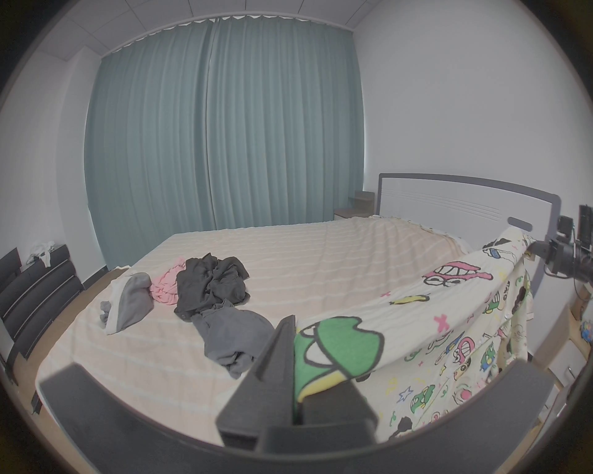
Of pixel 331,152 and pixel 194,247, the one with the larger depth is pixel 331,152.
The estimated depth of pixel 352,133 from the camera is 1.551 m.
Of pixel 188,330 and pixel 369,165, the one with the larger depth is pixel 369,165.
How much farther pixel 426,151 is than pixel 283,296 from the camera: 0.379 m.
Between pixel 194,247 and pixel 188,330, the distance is 0.705 m.
